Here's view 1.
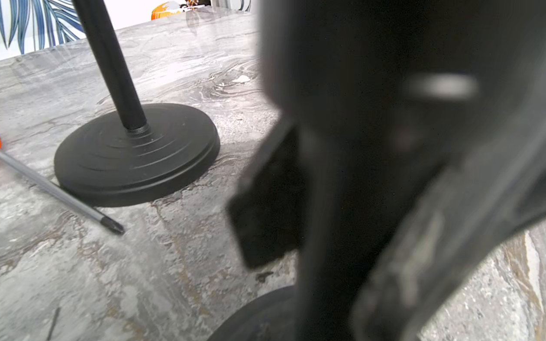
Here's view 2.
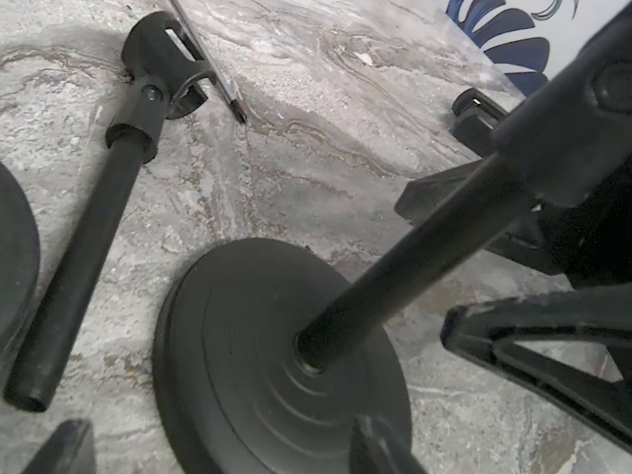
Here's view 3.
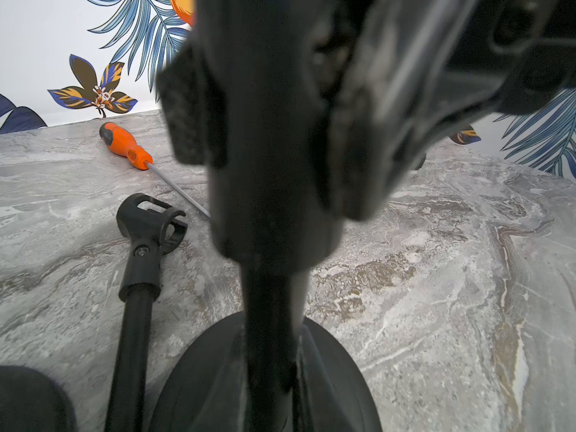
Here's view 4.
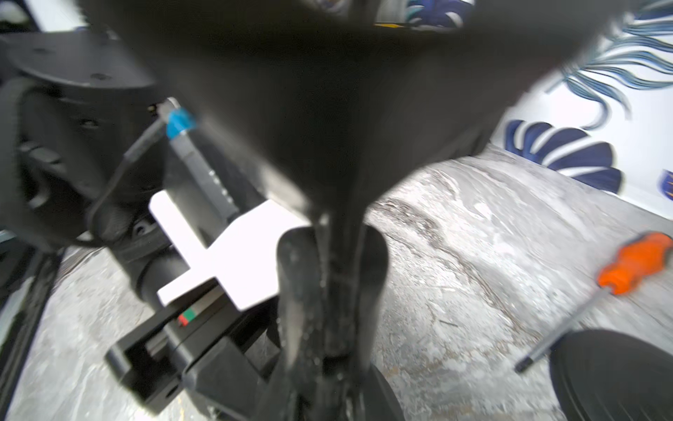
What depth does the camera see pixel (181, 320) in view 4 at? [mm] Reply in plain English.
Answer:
From the lens, pixel (181, 320) in view 4 is about 104 millimetres away.
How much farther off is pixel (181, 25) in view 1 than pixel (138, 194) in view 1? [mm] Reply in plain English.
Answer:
The distance from the camera to pixel (181, 25) in view 1 minus the distance to pixel (138, 194) in view 1 comes out to 351 millimetres.
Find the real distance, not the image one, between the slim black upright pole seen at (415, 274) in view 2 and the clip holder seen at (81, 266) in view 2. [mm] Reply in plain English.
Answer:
The direct distance between the slim black upright pole seen at (415, 274) in view 2 and the clip holder seen at (81, 266) in view 2 works out to 114 millimetres.
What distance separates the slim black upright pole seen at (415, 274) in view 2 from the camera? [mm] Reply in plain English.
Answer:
The slim black upright pole seen at (415, 274) in view 2 is at a depth of 157 millimetres.
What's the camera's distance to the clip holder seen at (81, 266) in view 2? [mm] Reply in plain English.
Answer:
The clip holder seen at (81, 266) in view 2 lies at roughly 175 millimetres from the camera.
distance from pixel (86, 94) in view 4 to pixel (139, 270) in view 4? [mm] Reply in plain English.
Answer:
Going straight from pixel (86, 94) in view 4 to pixel (139, 270) in view 4 covers 81 millimetres.
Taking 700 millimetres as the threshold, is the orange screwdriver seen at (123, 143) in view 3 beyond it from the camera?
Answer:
No.
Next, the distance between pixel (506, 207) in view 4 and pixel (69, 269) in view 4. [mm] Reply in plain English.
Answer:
In the real scene, pixel (506, 207) in view 4 and pixel (69, 269) in view 4 are separated by 531 millimetres, point to point.
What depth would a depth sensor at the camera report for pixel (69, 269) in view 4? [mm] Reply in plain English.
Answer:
The camera depth at pixel (69, 269) in view 4 is 234 millimetres.
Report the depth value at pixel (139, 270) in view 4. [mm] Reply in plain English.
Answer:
The image puts pixel (139, 270) in view 4 at a depth of 127 millimetres.
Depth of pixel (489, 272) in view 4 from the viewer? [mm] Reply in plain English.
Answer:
In camera coordinates, pixel (489, 272) in view 4 has a depth of 253 millimetres.
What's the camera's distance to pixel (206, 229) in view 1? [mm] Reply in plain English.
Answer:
The camera sees pixel (206, 229) in view 1 at a depth of 189 millimetres.
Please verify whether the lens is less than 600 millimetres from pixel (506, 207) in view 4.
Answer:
Yes.
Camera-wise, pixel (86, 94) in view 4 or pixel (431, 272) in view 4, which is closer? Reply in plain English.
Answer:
Between pixel (431, 272) in view 4 and pixel (86, 94) in view 4, the nearer to the camera turns out to be pixel (86, 94) in view 4.
